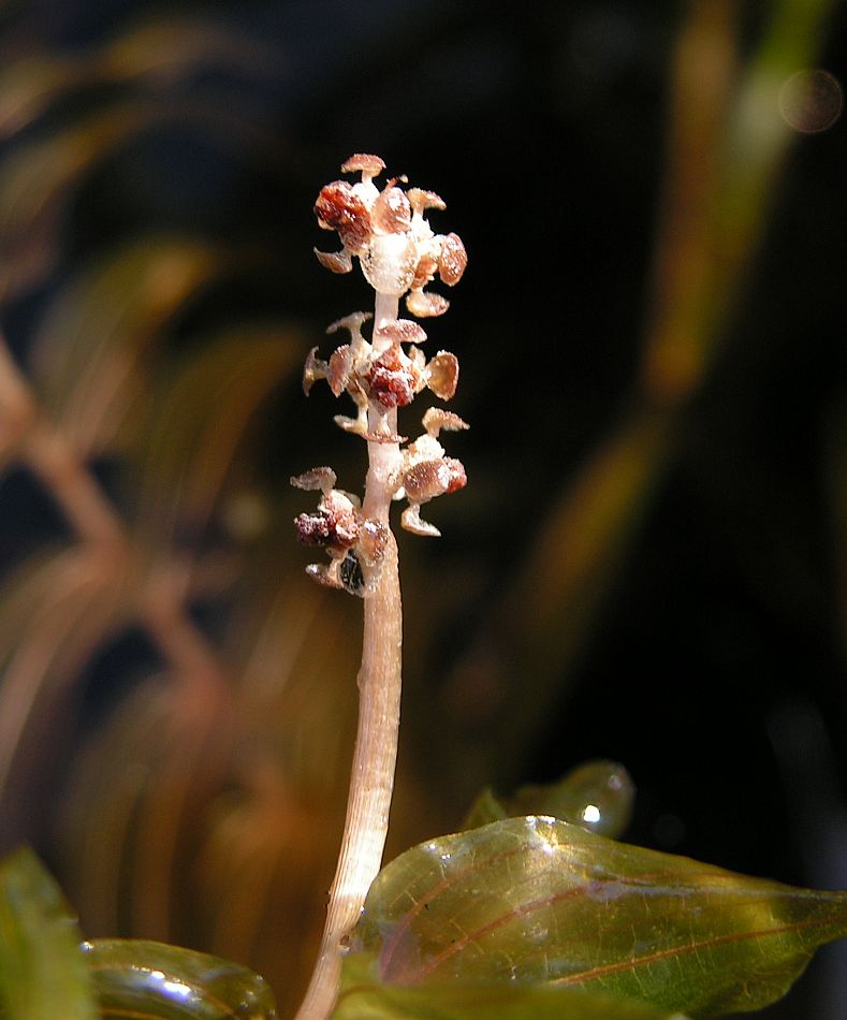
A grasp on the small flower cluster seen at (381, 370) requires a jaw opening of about 7 millimetres.
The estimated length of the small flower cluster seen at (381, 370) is 20 millimetres.
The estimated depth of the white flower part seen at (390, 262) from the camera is 71 millimetres.
